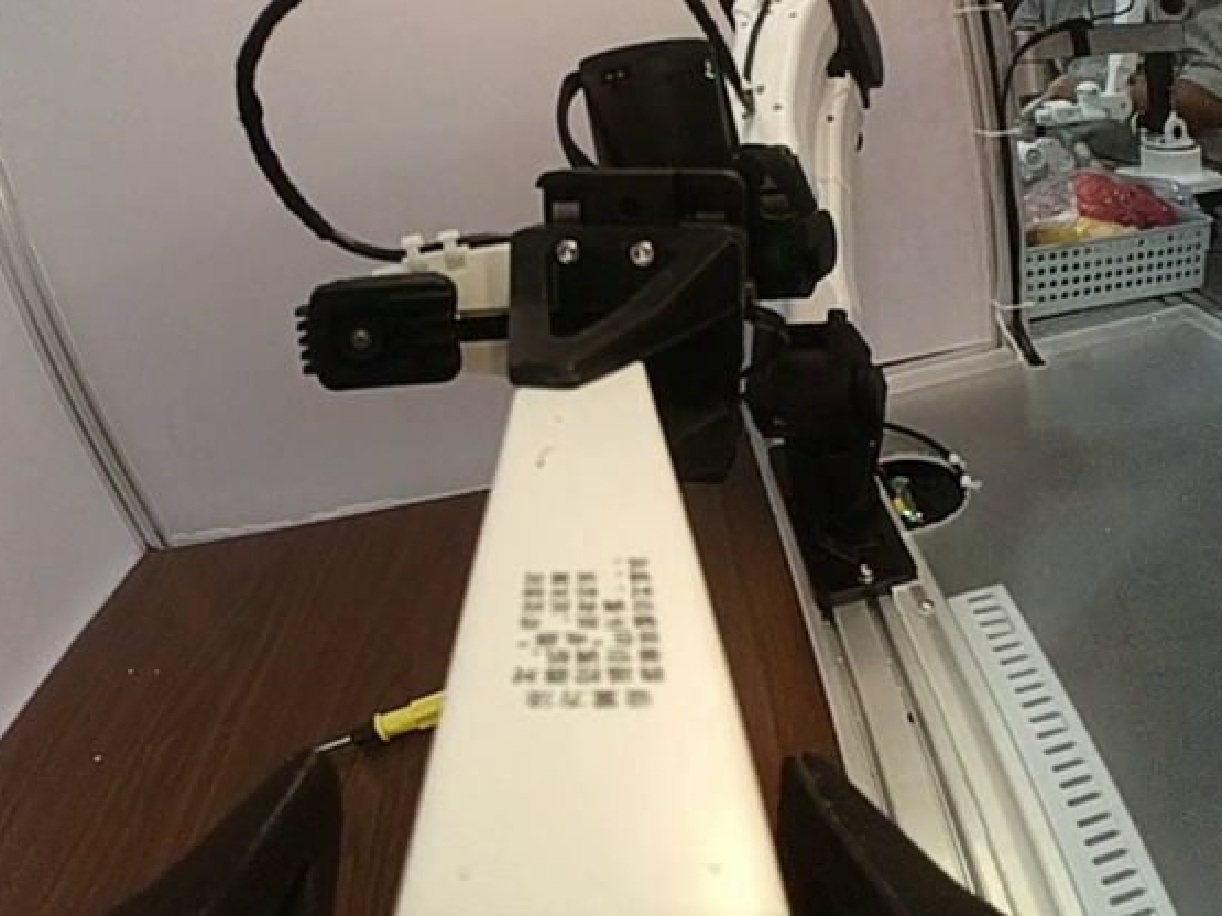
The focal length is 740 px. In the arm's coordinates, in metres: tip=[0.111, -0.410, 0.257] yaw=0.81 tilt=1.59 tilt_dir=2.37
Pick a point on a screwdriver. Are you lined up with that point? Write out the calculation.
Screwdriver: at (386, 727)
Spot straight below the gripper: (557, 793)
Gap right in the image ≈ -0.180 m
Gap up in the image ≈ 0.256 m
Image right, in the arm's axes = (cos(yaw), sin(yaw)) = (cos(0.81), sin(0.81)) = (0.689, 0.724)
Image up, in the arm's axes = (-sin(yaw), cos(yaw)) = (-0.724, 0.689)
Move = gap right × image right + gap up × image up = -0.180 × (0.689, 0.724) + 0.256 × (-0.724, 0.689) = (-0.309, 0.046) m
Goal = tip + move = (0.111, -0.410) + (-0.309, 0.046) = (-0.198, -0.364) m
Distance to move = √((-0.309)² + 0.046²) = 0.312 m
Lined up (within 0.02 m)? 0.312 ≥ 0.02, so no
